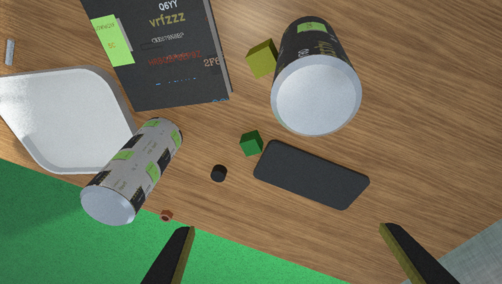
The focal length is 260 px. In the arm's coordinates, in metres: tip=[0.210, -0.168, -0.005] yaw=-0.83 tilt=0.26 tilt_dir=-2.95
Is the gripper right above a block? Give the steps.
Block: pixel (262, 58)
Where the gripper would land: (290, 122)
Gap right in the image ≈ -0.029 m
Gap up in the image ≈ 0.009 m
Image right, in the arm's axes = (cos(yaw), sin(yaw)) = (cos(-0.83), sin(-0.83)) = (0.675, -0.738)
Image up, in the arm's axes = (-sin(yaw), cos(yaw)) = (0.738, 0.675)
Move = gap right × image right + gap up × image up = -0.029 × (0.675, -0.738) + 0.009 × (0.738, 0.675) = (-0.013, 0.027) m
New position = tip + move = (0.210, -0.168) + (-0.013, 0.027) = (0.197, -0.141) m
Distance to move = √((-0.013)² + 0.027²) = 0.030 m
Lined up (within 0.02 m)? 0.030 ≥ 0.02, so no
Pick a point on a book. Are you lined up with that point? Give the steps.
Book: pixel (162, 51)
Where the gripper would land: (290, 122)
Gap right in the image ≈ -0.131 m
Gap up in the image ≈ 0.013 m
Image right, in the arm's axes = (cos(yaw), sin(yaw)) = (cos(-0.83), sin(-0.83)) = (0.675, -0.738)
Image up, in the arm's axes = (-sin(yaw), cos(yaw)) = (0.738, 0.675)
Move = gap right × image right + gap up × image up = -0.131 × (0.675, -0.738) + 0.013 × (0.738, 0.675) = (-0.079, 0.105) m
New position = tip + move = (0.210, -0.168) + (-0.079, 0.105) = (0.131, -0.063) m
Distance to move = √((-0.079)² + 0.105²) = 0.131 m
Lined up (within 0.02 m)? 0.131 ≥ 0.02, so no
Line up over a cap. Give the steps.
Cap: pixel (218, 173)
Where the gripper would land: (290, 122)
Gap right in the image ≈ -0.092 m
Gap up in the image ≈ -0.153 m
Image right, in the arm's axes = (cos(yaw), sin(yaw)) = (cos(-0.83), sin(-0.83)) = (0.675, -0.738)
Image up, in the arm's axes = (-sin(yaw), cos(yaw)) = (0.738, 0.675)
Move = gap right × image right + gap up × image up = -0.092 × (0.675, -0.738) + (-0.153) × (0.738, 0.675) = (-0.175, -0.035) m
New position = tip + move = (0.210, -0.168) + (-0.175, -0.035) = (0.035, -0.203) m
Distance to move = √((-0.175)² + (-0.035)²) = 0.178 m
Lined up before moving (within 0.02 m)? 0.178 ≥ 0.02, so no
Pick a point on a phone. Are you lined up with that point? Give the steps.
Phone: pixel (309, 175)
Where the gripper would land: (290, 122)
Gap right in the image ≈ 0.031 m
Gap up in the image ≈ -0.150 m
Image right, in the arm's axes = (cos(yaw), sin(yaw)) = (cos(-0.83), sin(-0.83)) = (0.675, -0.738)
Image up, in the arm's axes = (-sin(yaw), cos(yaw)) = (0.738, 0.675)
Move = gap right × image right + gap up × image up = 0.031 × (0.675, -0.738) + (-0.150) × (0.738, 0.675) = (-0.090, -0.124) m
New position = tip + move = (0.210, -0.168) + (-0.090, -0.124) = (0.120, -0.292) m
Distance to move = √((-0.090)² + (-0.124)²) = 0.153 m
Lined up (within 0.02 m)? 0.153 ≥ 0.02, so no
